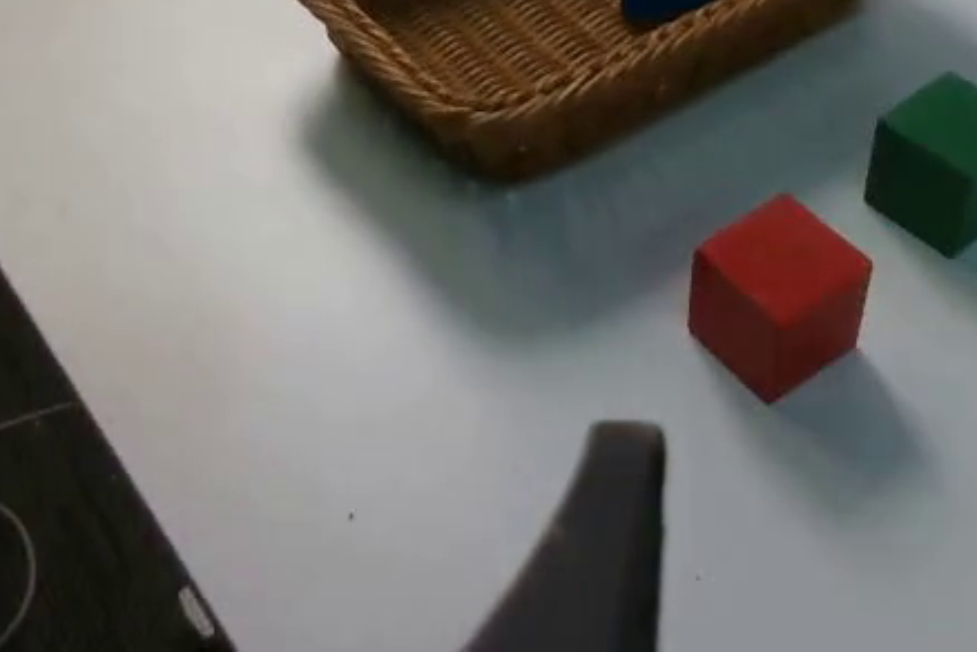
Question: Please check if the red cube @ 779,291's width goes beyond 10 centimetres. Reply YES or NO.
Answer: NO

Question: What's the z-distance of the red cube @ 779,291 from the camera? Spell it out.
Answer: fifty centimetres

Question: Any idea how far the red cube @ 779,291 is from the green cube @ 951,159? Spell it out.
Answer: eleven centimetres

